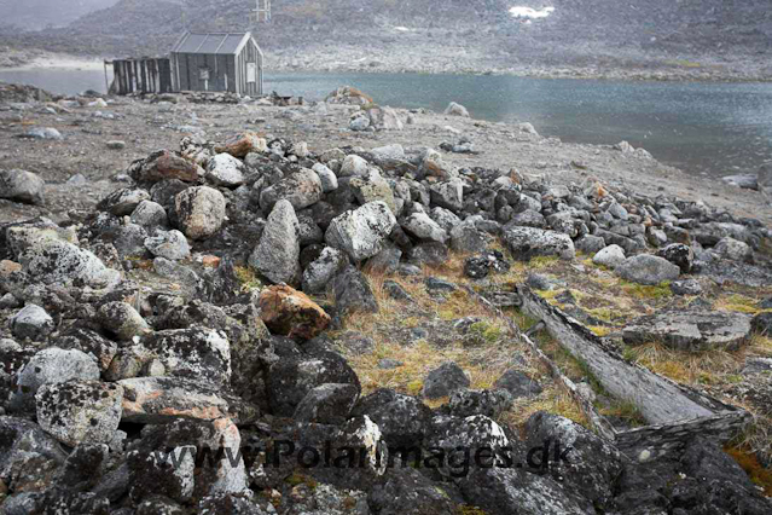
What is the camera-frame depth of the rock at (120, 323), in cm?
360.2
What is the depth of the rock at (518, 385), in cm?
453.9
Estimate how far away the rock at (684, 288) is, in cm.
641.8
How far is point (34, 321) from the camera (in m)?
3.568
